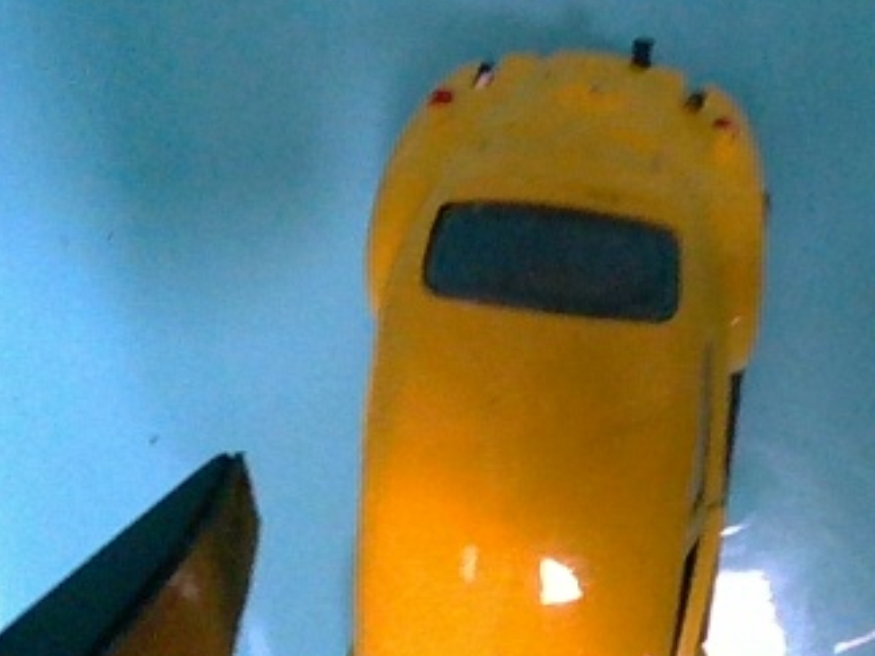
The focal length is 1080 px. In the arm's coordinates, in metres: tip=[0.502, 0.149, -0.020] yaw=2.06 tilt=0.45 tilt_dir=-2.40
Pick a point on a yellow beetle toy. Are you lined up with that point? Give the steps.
Yellow beetle toy: pixel (554, 438)
Going straight down, the gripper lands at: (660, 463)
Gap right in the picture ≈ -0.010 m
Gap up in the picture ≈ 0.003 m
Picture right, in the arm's axes = (cos(yaw), sin(yaw)) = (cos(2.06), sin(2.06)) = (-0.470, 0.883)
Picture up, in the arm's axes = (-sin(yaw), cos(yaw)) = (-0.883, -0.470)
Move = gap right * picture right + gap up * picture up = -0.010 * (-0.470, 0.883) + 0.003 * (-0.883, -0.470) = (0.002, -0.010) m
Goal = tip + move = (0.502, 0.149) + (0.002, -0.010) = (0.504, 0.139) m
Length of the move = sqrt(0.002^2 + (-0.010)^2) = 0.010 m
Lined up (within 0.02 m)? 0.010 < 0.02, so yes
